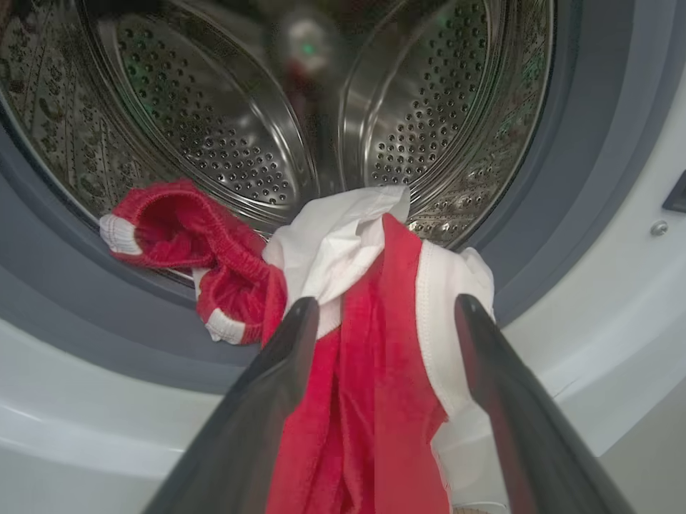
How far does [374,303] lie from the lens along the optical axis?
0.581ft

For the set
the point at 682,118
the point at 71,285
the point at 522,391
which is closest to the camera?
the point at 522,391

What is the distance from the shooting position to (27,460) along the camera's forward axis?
22.6cm

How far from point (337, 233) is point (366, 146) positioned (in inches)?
12.98

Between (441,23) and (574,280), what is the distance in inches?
14.18

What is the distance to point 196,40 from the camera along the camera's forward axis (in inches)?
15.24

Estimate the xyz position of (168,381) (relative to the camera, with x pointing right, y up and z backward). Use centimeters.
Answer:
(-10.2, -7.4, -21.8)

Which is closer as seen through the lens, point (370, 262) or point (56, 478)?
point (370, 262)

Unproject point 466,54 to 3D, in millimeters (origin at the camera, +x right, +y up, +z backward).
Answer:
(154, 256, -415)

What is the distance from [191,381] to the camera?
0.221 m

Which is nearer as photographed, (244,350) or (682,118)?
(682,118)

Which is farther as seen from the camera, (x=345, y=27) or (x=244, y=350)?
(x=345, y=27)

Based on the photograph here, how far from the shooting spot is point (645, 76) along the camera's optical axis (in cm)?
11.8

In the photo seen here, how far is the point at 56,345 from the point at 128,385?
4.5cm

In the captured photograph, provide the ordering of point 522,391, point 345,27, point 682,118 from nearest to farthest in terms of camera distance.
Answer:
point 522,391, point 682,118, point 345,27

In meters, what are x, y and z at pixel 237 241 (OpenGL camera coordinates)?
(-0.072, 0.010, -0.251)

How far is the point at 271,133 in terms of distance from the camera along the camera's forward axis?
1.537 ft

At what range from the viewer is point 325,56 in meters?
0.413

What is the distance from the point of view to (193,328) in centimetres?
23.2

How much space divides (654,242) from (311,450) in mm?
212

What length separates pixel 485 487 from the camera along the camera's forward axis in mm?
322

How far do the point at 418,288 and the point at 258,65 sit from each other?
0.378 m

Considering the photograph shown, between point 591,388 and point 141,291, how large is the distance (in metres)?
0.303
